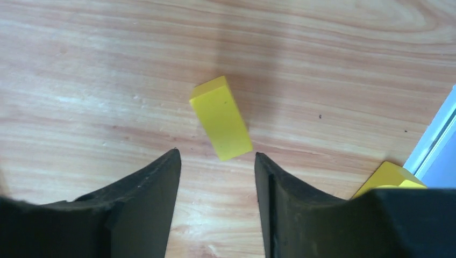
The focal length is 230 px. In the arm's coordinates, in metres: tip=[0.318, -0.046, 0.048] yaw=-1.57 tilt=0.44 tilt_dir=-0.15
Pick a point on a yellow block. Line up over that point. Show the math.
Yellow block: at (213, 102)
Going straight down, the gripper lands at: (216, 150)
Error right in the picture ≈ -0.001 m
Error up in the picture ≈ 0.034 m
Picture right, in the arm's axes = (cos(yaw), sin(yaw)) = (cos(-1.57), sin(-1.57)) = (0.001, -1.000)
Picture up, in the arm's axes = (-sin(yaw), cos(yaw)) = (1.000, 0.001)
Move = error right × picture right + error up × picture up = -0.001 × (0.001, -1.000) + 0.034 × (1.000, 0.001) = (0.034, 0.001) m
New position = tip + move = (0.318, -0.046) + (0.034, 0.001) = (0.352, -0.045) m
Distance to move = √(0.034² + 0.001²) = 0.034 m
Lined up already (within 0.02 m)? 0.034 ≥ 0.02, so no
